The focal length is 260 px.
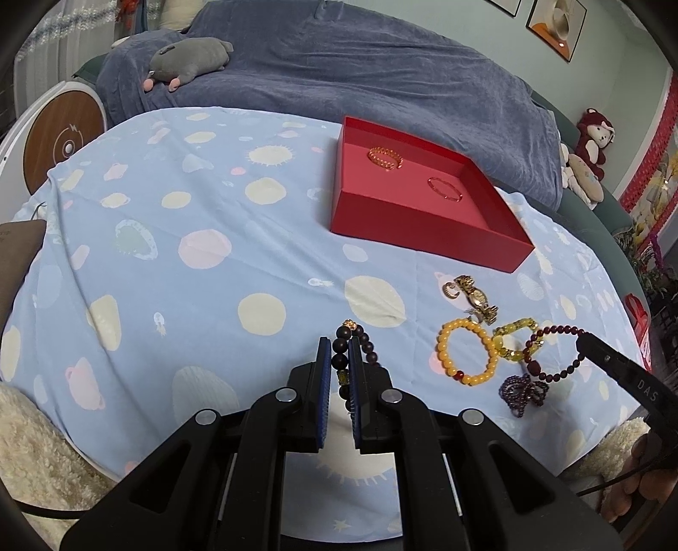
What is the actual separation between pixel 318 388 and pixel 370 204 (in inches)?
6.78

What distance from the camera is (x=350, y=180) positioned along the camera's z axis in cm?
32.0

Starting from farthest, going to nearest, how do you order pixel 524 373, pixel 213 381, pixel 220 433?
1. pixel 524 373
2. pixel 213 381
3. pixel 220 433

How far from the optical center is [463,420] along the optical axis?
0.199ft

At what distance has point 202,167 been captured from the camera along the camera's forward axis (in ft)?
0.900

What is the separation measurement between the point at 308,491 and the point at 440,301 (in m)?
0.189

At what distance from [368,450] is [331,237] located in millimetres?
199

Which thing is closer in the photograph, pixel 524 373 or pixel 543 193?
pixel 524 373

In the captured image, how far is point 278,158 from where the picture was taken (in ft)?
1.054

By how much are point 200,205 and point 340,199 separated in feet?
0.465

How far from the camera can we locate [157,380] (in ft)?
0.413

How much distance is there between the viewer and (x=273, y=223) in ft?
0.783

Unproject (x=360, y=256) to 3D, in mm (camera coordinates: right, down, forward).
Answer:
(20, -17, 237)

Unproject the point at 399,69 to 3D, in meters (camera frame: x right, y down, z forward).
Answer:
(0.295, -1.000, 0.963)

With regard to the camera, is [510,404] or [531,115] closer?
[510,404]

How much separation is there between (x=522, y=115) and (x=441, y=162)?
1.286 metres

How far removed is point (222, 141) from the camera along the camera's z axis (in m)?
0.332

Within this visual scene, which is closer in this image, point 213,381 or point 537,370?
point 213,381

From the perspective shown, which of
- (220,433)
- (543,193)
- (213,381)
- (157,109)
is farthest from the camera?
(543,193)

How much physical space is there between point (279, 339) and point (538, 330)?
0.267 metres

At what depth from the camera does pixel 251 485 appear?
4.2 centimetres

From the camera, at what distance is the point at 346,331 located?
13.2 centimetres

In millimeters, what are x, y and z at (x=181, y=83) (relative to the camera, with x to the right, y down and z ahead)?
(-608, -745, 673)
